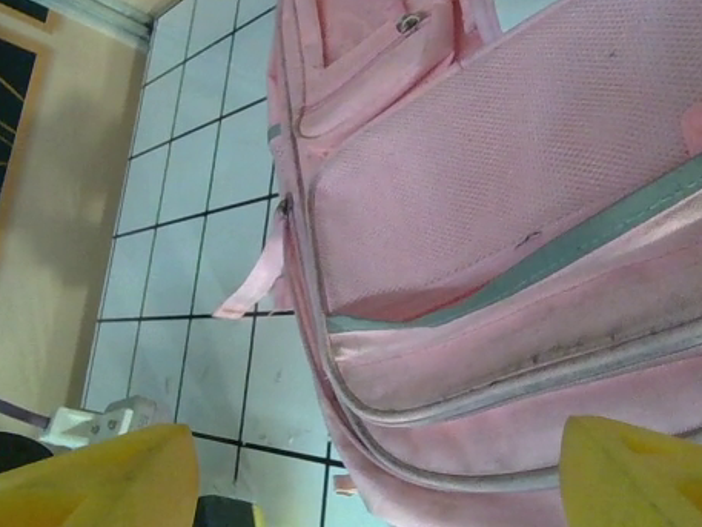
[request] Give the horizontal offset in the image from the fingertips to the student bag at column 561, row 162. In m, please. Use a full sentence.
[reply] The horizontal offset in the image from the tool tip to the student bag at column 561, row 162 is 0.074 metres to the right.
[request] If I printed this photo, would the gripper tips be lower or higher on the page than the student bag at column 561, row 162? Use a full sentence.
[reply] In the photo, the gripper tips appear lower than the student bag at column 561, row 162.
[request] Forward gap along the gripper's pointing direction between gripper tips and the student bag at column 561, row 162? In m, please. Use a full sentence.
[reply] In the gripper's forward direction, the gap from the tips to the student bag at column 561, row 162 measures 0.150 metres.
